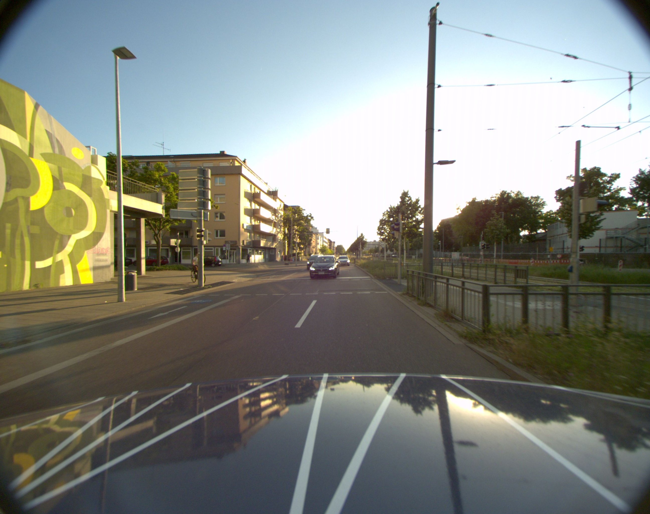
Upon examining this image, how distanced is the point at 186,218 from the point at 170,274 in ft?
28.6

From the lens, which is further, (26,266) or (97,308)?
(26,266)

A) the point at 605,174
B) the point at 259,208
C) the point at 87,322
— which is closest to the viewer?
the point at 87,322

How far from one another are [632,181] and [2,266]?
74599mm

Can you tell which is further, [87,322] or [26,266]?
[26,266]

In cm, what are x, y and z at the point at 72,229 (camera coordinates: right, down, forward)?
(-1236, -145, 1110)

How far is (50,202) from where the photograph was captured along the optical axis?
10.3 metres

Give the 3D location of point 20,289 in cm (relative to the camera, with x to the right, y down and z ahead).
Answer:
(-1253, 122, 934)

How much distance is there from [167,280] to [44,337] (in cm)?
1065

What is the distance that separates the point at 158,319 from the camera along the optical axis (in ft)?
21.3

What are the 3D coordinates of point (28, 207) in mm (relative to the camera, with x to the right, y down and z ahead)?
(-12464, -2153, 9545)

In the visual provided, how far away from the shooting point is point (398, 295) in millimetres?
9105

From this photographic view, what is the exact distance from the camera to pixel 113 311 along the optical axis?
284 inches

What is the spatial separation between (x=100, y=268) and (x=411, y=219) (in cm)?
1906

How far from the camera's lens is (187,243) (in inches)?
1411

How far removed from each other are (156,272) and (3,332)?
15844 millimetres

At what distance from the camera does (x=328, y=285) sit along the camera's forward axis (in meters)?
12.5

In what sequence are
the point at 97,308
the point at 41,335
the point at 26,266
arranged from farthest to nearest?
the point at 26,266, the point at 97,308, the point at 41,335

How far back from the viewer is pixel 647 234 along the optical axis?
138ft

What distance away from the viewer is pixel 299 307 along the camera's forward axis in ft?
24.3

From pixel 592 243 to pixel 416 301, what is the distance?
1982 inches

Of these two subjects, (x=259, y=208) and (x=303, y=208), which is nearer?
(x=259, y=208)

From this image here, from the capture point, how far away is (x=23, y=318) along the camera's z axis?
627 cm
